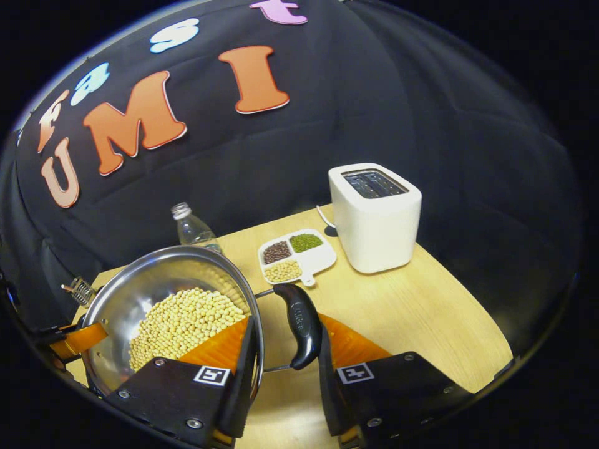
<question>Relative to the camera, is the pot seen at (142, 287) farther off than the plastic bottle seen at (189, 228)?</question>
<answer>nope</answer>
